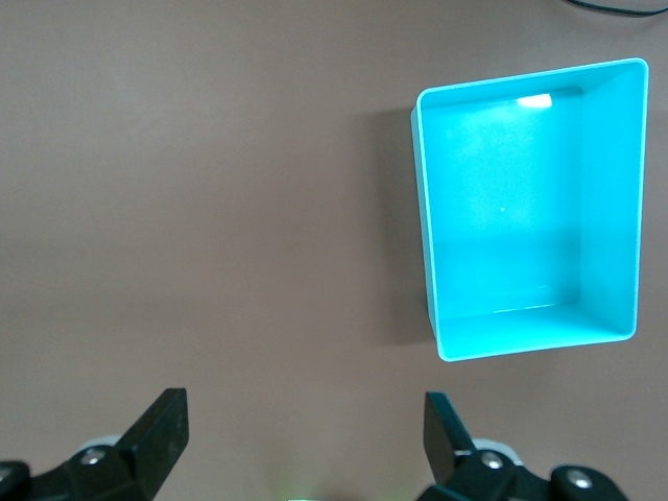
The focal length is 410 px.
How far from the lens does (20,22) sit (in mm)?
500

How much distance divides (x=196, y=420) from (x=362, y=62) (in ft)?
1.905

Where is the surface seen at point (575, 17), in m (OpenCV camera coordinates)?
(0.297, -0.291, 0.496)

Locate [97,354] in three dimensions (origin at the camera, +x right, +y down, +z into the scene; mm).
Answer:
(-363, 155, 609)

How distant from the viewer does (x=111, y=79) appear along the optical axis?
515mm

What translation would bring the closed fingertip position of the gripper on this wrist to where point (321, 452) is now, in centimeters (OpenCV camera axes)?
(-1.2, 26.4, 48.5)

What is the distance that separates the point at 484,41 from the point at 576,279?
350 millimetres

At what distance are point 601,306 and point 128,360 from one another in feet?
2.234

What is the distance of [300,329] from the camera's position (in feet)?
1.959

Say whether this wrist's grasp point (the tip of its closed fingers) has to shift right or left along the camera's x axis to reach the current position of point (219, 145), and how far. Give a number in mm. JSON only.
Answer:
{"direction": "left", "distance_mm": 144}

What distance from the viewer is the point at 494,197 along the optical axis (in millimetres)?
549

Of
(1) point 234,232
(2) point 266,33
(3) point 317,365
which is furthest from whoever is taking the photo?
(3) point 317,365

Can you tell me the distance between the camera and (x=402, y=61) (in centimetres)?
50.9

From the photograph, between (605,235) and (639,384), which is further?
(639,384)

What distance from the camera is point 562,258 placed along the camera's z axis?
568 millimetres

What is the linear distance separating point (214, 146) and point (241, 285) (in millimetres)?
195

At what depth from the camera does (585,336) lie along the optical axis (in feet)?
1.627

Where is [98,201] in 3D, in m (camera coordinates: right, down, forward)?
(-0.328, -0.069, 0.553)

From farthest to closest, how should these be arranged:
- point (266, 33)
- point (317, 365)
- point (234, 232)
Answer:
1. point (317, 365)
2. point (234, 232)
3. point (266, 33)

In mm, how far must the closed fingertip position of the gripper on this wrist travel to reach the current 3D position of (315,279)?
416

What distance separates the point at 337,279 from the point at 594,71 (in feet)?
1.286

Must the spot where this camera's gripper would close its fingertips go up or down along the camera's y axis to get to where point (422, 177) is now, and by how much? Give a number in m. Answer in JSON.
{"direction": "up", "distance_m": 0.147}

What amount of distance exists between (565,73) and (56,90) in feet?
2.013

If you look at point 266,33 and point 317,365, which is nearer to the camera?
point 266,33

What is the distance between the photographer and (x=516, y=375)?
614 millimetres

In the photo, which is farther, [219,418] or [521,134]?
[219,418]

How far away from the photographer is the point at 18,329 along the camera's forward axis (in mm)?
599
